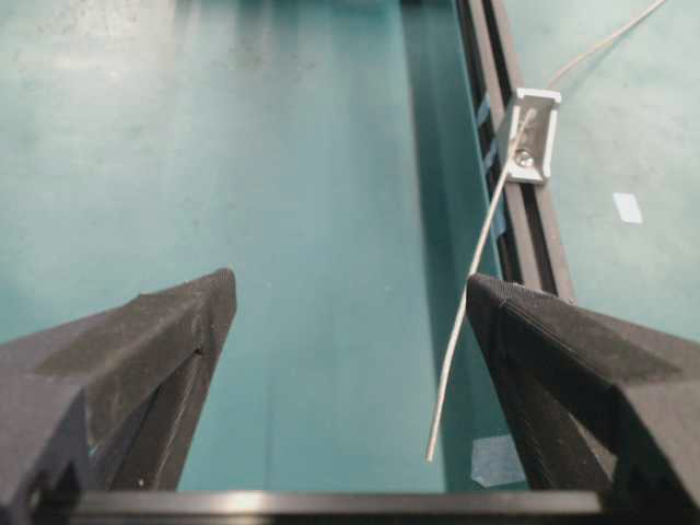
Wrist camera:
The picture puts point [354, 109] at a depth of thirty-six centimetres.
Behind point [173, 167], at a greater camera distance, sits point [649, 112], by seven centimetres.
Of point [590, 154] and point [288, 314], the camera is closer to point [288, 314].
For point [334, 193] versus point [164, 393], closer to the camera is point [164, 393].
